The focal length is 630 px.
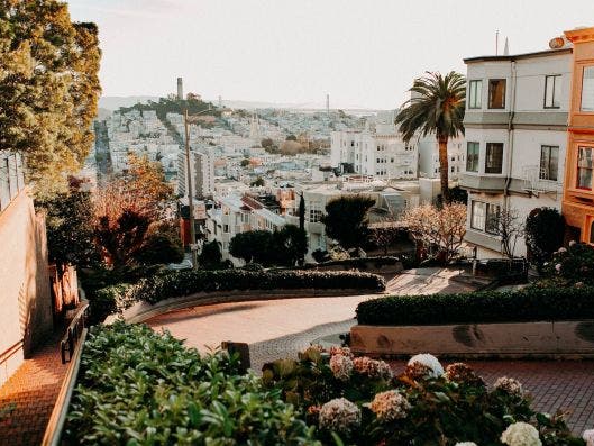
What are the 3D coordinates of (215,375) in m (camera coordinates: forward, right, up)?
(5.47, -0.71, -1.33)

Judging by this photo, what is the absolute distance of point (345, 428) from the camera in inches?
208

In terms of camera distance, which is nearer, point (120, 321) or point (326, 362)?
point (326, 362)

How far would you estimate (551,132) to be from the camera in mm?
28399

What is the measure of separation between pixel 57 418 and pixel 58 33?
19460 mm

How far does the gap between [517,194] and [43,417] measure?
25.9 m

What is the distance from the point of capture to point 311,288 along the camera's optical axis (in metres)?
25.3

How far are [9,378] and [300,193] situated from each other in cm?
5373

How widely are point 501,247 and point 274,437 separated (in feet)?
94.1

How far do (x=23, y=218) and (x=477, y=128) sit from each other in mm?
22602

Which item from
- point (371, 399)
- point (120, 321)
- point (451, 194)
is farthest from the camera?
point (451, 194)

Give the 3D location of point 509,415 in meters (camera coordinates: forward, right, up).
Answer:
(5.74, 1.95, -1.76)

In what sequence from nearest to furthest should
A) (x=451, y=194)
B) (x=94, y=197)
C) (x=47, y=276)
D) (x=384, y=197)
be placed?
(x=47, y=276) → (x=94, y=197) → (x=451, y=194) → (x=384, y=197)

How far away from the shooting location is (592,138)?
2488 cm

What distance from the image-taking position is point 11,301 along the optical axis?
13990 millimetres

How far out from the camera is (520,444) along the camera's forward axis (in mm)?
5142

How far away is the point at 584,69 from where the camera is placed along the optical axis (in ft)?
82.3

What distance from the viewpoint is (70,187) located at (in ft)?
93.9

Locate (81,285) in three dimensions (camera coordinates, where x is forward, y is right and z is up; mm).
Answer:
(24498, -8354, -2438)

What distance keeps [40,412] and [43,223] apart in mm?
13194

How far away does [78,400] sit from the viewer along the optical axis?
5740mm

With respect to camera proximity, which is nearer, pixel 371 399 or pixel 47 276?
pixel 371 399

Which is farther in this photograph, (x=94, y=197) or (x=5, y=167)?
(x=94, y=197)
